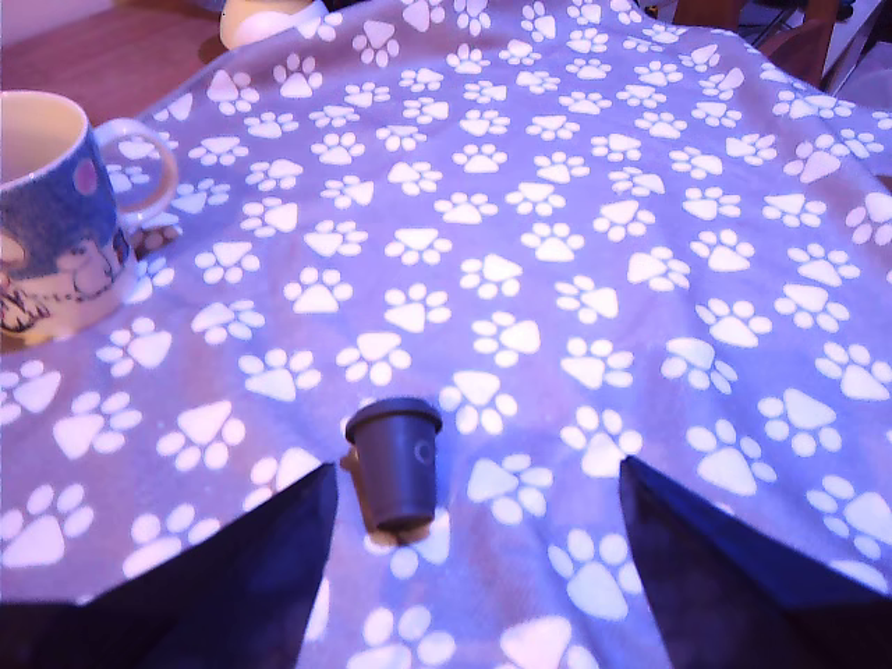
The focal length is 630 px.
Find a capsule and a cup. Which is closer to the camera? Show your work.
Capsule: at (393, 462), depth ≈ 21.7 cm
Cup: at (59, 215), depth ≈ 25.3 cm
Depths: 21.7 < 25.3
Closer to the camera: capsule
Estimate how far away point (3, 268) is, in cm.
25.3
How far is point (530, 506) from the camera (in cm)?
22.9
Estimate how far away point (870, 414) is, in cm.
26.2
